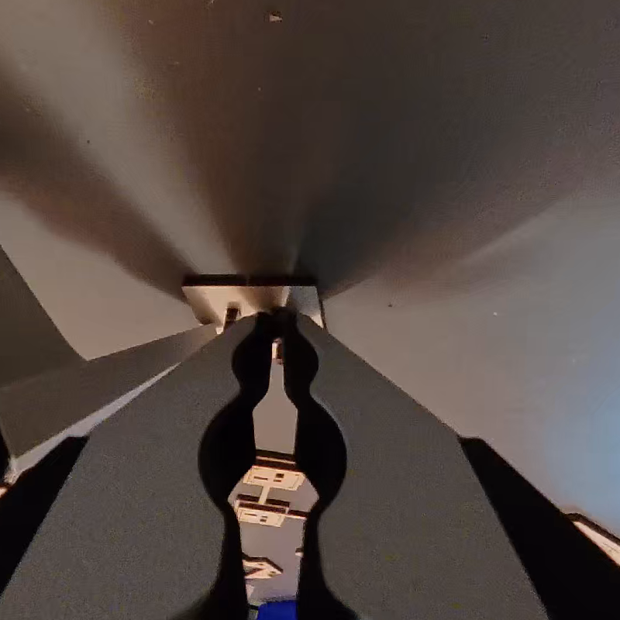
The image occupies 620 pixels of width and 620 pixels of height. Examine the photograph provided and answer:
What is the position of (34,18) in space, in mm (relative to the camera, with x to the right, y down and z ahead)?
(-43, -43, 99)

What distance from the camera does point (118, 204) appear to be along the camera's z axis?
0.13 metres

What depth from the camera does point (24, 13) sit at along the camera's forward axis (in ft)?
0.32

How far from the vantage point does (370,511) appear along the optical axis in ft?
0.27

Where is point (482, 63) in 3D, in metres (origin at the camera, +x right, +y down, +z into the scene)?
(0.025, -0.035, 0.100)

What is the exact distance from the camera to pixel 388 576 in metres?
0.07

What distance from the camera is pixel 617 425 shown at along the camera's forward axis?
0.19 m

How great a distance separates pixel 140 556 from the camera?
0.07 m

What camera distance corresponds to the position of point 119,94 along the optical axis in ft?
0.36

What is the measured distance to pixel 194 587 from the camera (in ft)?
0.22

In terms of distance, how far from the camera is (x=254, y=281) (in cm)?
14.6
